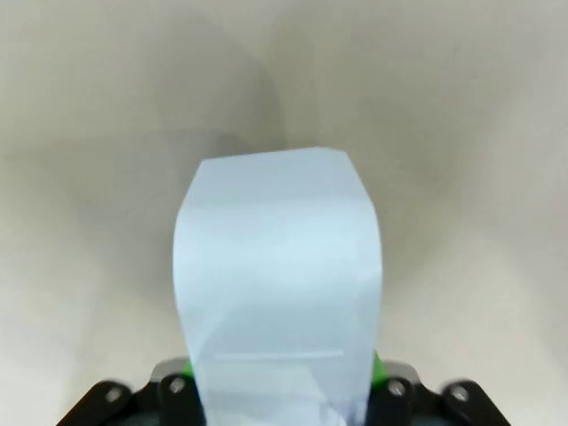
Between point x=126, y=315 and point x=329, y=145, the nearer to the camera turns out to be point x=329, y=145.
